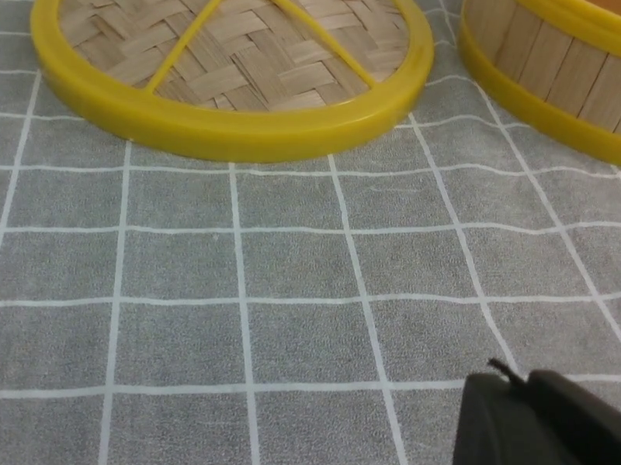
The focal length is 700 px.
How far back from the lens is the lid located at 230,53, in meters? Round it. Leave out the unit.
0.33
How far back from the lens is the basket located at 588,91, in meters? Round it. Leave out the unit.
0.34
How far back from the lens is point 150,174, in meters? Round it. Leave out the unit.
0.30
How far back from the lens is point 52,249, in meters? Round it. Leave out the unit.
0.26
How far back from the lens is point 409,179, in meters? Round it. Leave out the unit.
0.32
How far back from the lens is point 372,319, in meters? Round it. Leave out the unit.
0.26
